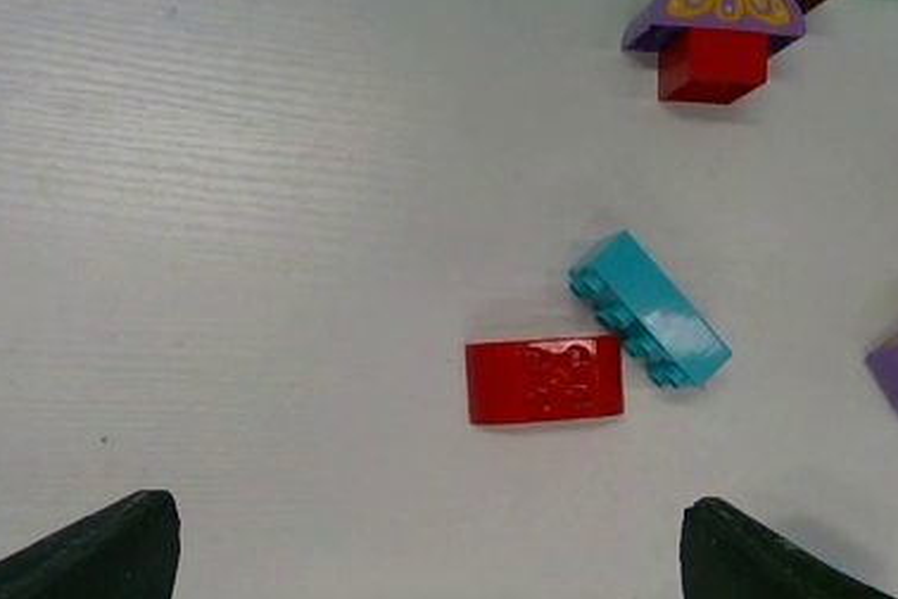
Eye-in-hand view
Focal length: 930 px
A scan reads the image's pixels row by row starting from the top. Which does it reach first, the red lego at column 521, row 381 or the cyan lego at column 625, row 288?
the cyan lego
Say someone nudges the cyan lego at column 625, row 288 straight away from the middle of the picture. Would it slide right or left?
right
